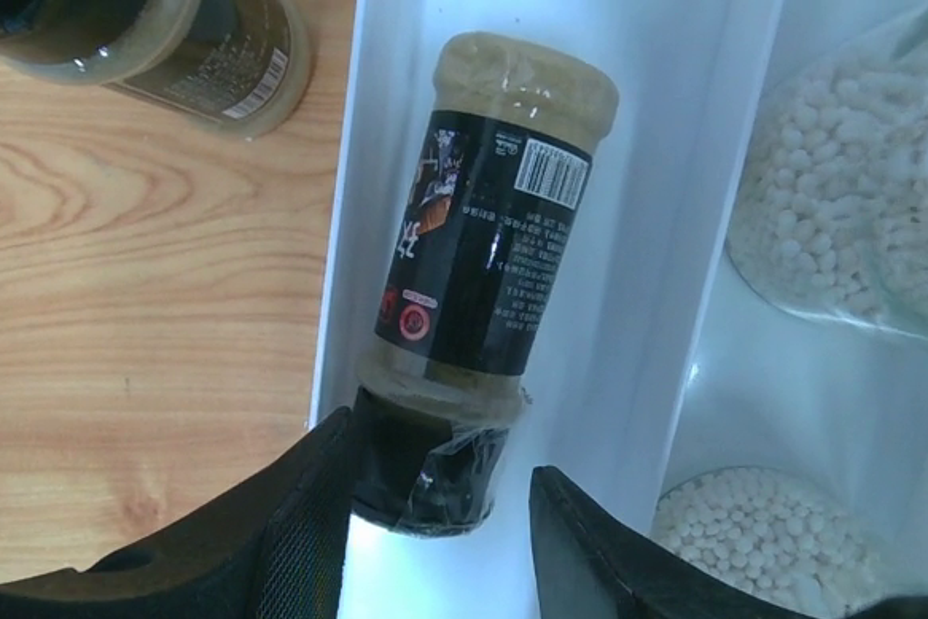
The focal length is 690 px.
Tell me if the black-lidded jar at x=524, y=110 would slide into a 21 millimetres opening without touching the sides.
no
